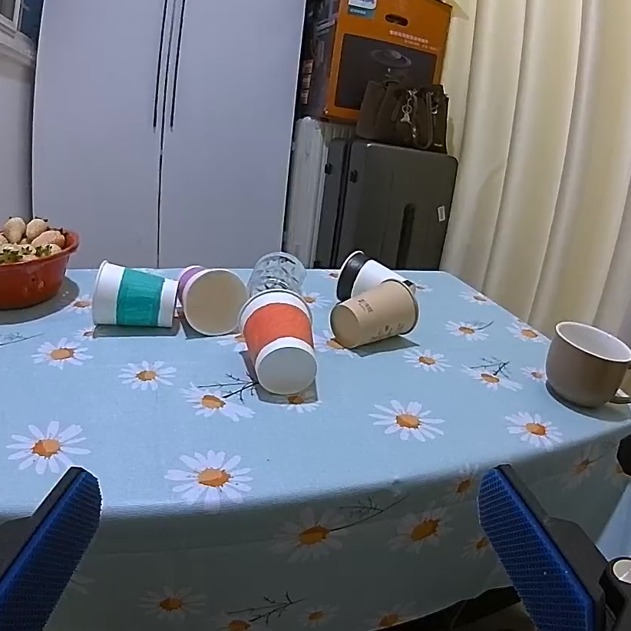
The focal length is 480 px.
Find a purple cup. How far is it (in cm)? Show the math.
Pixel: (210, 301)
Edge pixels: (213, 269), (213, 335)
Size in the image = 335 − 269 = 66 px
Real size ≈ 7.5 cm
Depth = focal length × real size / size in the image = 480 × 7.5 / 66 = 54.5 cm
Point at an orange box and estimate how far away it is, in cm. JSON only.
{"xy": [383, 50], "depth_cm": 140.7}
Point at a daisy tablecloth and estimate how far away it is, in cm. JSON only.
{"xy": [137, 441], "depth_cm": 34.9}
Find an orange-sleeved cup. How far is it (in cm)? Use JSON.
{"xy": [279, 343], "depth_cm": 41.4}
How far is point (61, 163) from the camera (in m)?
1.538
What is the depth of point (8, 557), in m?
0.073
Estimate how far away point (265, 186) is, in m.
1.810
